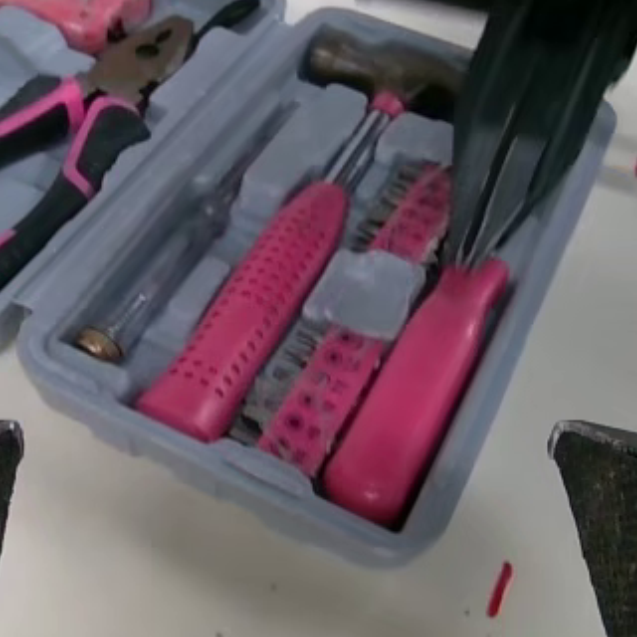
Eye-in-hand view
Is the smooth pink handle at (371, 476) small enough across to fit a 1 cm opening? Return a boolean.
False
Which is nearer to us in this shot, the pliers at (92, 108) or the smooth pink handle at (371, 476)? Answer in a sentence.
Pretty sure it's the smooth pink handle.
